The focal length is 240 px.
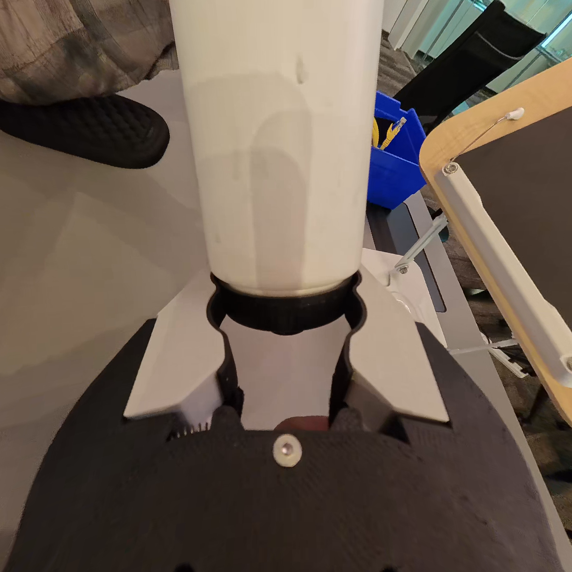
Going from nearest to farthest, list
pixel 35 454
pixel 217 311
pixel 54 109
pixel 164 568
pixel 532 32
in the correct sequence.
pixel 164 568 < pixel 217 311 < pixel 35 454 < pixel 54 109 < pixel 532 32

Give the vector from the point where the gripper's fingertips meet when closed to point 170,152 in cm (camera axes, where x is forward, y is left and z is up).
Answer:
(20.7, 17.3, 18.5)

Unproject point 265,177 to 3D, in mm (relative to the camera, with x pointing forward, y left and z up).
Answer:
(76, 6, 34)

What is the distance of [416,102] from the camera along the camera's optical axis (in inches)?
40.49

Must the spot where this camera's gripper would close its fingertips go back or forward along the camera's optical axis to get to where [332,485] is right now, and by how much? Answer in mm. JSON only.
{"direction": "back", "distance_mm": 108}

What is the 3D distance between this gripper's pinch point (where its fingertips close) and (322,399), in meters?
0.19

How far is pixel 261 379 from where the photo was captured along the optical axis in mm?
261

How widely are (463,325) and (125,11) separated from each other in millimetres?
581

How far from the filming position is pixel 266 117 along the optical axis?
7.0cm

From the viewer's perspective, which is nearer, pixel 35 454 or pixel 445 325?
pixel 35 454

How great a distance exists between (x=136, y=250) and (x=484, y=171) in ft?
1.24

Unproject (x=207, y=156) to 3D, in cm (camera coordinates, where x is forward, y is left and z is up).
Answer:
(8.0, 2.6, 4.3)

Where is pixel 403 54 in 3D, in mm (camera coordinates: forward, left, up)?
(3833, -1873, 3700)

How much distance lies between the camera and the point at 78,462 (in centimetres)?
5.1

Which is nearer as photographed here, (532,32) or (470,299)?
(532,32)

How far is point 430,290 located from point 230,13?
0.46 meters

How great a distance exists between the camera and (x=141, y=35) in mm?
227

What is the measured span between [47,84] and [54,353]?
0.930 ft

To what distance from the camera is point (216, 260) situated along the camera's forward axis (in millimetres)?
96

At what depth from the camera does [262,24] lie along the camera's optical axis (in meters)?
0.06

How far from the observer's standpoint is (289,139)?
72mm

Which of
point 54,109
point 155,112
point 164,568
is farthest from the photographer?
point 155,112

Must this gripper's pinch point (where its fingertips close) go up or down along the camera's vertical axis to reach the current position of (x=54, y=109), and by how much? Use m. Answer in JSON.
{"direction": "up", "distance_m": 0.207}

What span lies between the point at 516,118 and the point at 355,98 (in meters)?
0.29

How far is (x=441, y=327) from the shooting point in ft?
1.29

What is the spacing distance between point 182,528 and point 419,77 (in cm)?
127.4

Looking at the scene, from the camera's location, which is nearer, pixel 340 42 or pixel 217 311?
pixel 340 42
